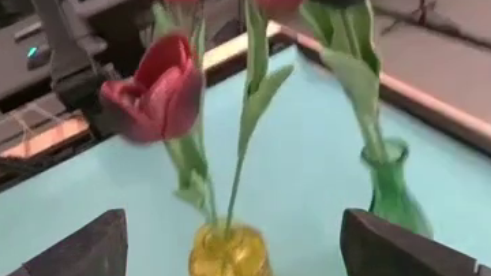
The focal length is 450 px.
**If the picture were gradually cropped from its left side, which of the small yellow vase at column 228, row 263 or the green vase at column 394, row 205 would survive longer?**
the green vase

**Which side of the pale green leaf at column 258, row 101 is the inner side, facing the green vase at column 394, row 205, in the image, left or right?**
right

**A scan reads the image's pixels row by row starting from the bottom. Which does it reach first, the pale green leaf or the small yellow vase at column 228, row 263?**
the small yellow vase

